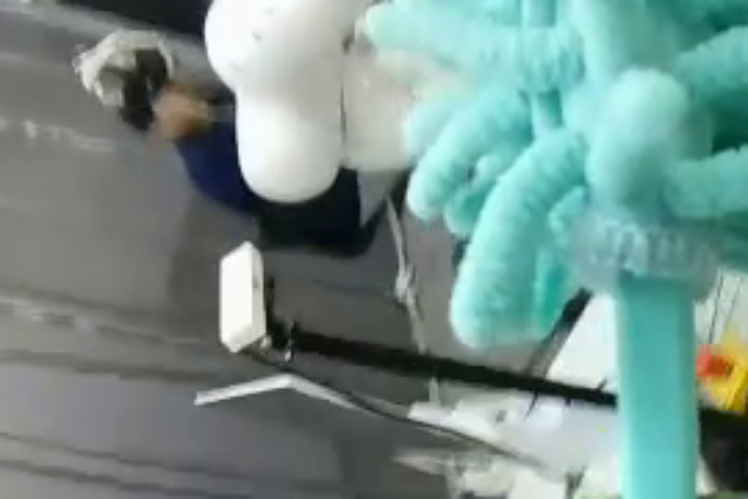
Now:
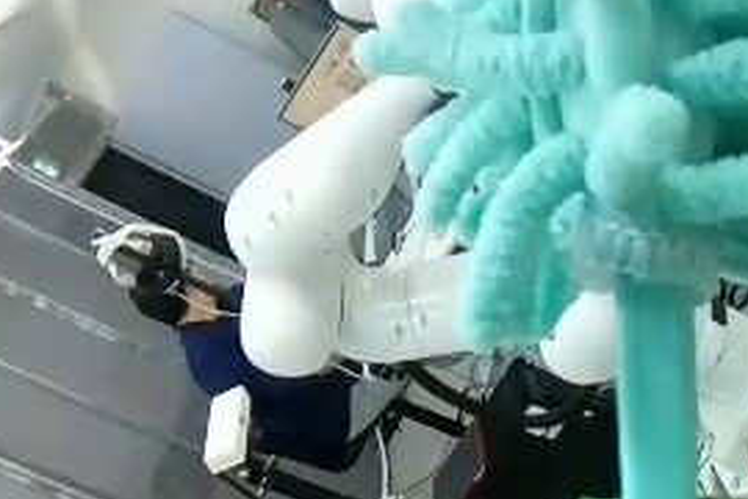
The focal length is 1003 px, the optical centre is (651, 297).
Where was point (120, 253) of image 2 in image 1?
[104, 73]
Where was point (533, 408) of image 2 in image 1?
hidden
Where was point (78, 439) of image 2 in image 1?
[88, 260]
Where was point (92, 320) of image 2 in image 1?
[86, 137]
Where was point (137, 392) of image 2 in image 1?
[140, 201]
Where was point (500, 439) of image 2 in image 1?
hidden
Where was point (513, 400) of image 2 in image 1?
hidden
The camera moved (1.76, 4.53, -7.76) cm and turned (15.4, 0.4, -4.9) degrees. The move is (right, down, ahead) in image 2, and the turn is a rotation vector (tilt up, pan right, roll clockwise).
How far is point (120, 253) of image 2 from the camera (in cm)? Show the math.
In image 1: (104, 73)
Lens distortion: too large to triangulate
Depth by eye ≈ 234.7 cm
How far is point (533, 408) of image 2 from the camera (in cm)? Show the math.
In image 1: hidden, so can't triangulate
Depth by eye ≈ 251.4 cm
